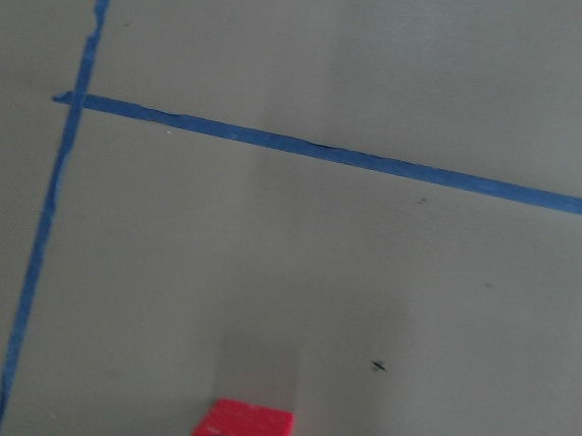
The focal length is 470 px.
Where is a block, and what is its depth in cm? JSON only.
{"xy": [229, 418], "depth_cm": 28.4}
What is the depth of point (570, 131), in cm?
30.1
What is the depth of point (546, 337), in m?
0.293
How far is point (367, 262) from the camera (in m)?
0.305
